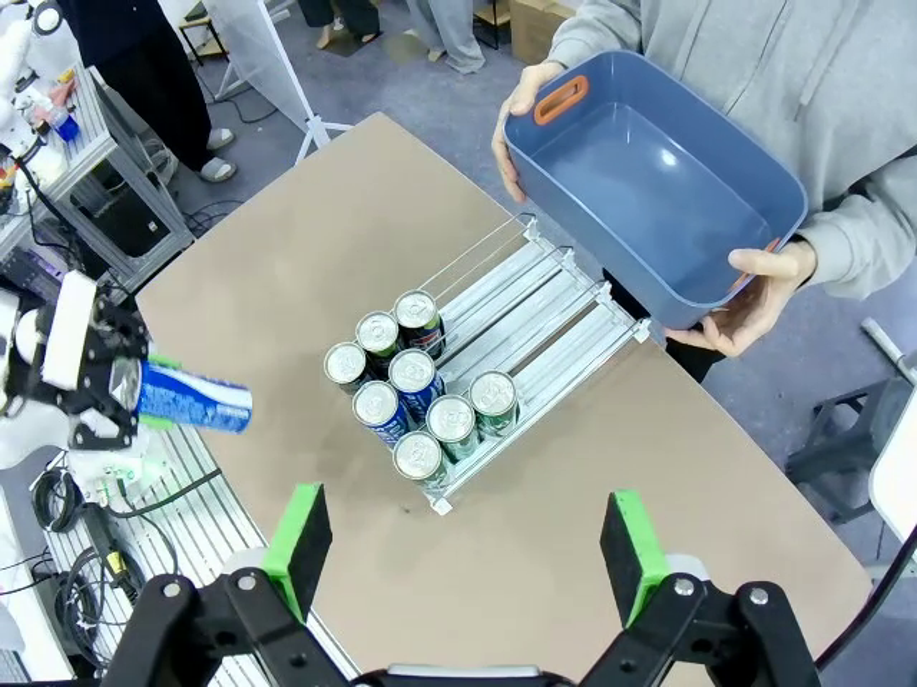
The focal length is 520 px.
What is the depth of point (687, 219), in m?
0.52
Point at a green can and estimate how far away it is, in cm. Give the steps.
Pixel: (492, 392)
Endpoints: (474, 407), (516, 399)
Size in pixels = √((516 − 474)² + (407 − 399)²) = 43 px
Actual size ≈ 4.6 cm
Distance from the camera = focal length × actual size ÷ size in pixels = 520 × 4.6 ÷ 43 = 55.6 cm
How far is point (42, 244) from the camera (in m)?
1.54
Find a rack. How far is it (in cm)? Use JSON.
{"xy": [526, 315], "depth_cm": 72.7}
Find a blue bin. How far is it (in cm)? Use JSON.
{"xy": [635, 165], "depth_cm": 55.6}
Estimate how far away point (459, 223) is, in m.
0.81
